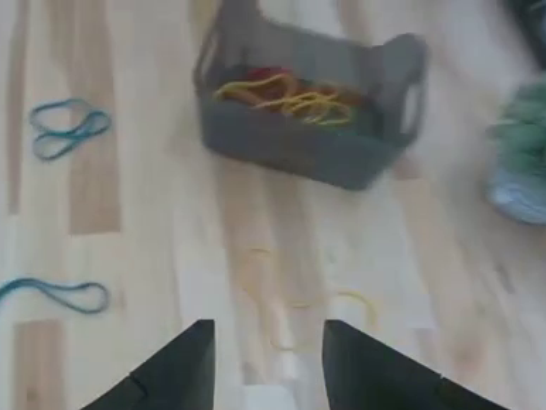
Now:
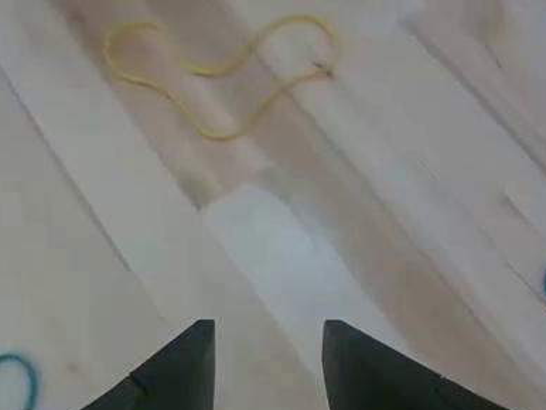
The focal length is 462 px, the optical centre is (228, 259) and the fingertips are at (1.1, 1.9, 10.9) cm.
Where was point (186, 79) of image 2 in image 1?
[275, 302]
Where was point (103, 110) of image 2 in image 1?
[218, 296]
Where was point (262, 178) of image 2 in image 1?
[291, 384]
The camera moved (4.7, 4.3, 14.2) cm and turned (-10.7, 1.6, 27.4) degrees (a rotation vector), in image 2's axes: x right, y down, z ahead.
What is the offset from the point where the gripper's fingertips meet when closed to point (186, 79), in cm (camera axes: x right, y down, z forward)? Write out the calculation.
Same point in image 1: (275, 302)
Lens distortion: small
Without the rotation = (275, 302) rotated by (10.7, -1.6, -27.4) degrees = (257, 195)
Parallax in y = 195 - 79 = 116 px
Pixels from centre = 195 - 259 = -64 px
Depth = (focal length · move down - pixels from centre · move ahead) / parallax = (462 · 4.3 - (-64) · 14.2) / 116 = (1986.6 - (-908.8)) / 116 = 2895.4 / 116 = 25.0 cm
Right of the camera = (x - centre x) · depth / focal length = (186 - 228) · 25.0 / 462 = -2.3 cm
Down from the camera = (y - centre y) · depth / focal length = (79 - 259) · 25.0 / 462 = -9.7 cm
Offset = (right, down, depth) - fingertips = (-2.3, -9.7, 25.0) - (1.1, 1.9, 10.9) = (-3.4, -11.6, 14.1) cm
Is that point where the fingertips would close? no
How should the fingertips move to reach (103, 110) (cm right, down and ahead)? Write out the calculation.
Same point in image 1: (218, 296)
Lens distortion: small
Without the rotation = (218, 296) rotated by (10.7, -1.6, -27.4) degrees = (203, 216)
Parallax in y = 216 - 110 = 106 px
Pixels from centre = 216 - 259 = -43 px
Depth = (focal length · move down - pixels from centre · move ahead) / parallax = (462 · 4.3 - (-43) · 14.2) / 106 = (1986.6 - (-610.6)) / 106 = 2597.2 / 106 = 24.5 cm
Right of the camera = (x - centre x) · depth / focal length = (103 - 228) · 24.5 / 462 = -6.6 cm
Down from the camera = (y - centre y) · depth / focal length = (110 - 259) · 24.5 / 462 = -7.9 cm
Offset = (right, down, depth) - fingertips = (-6.6, -7.9, 24.5) - (1.1, 1.9, 10.9) = (-7.7, -9.8, 13.6) cm
Is that point where the fingertips would close? no
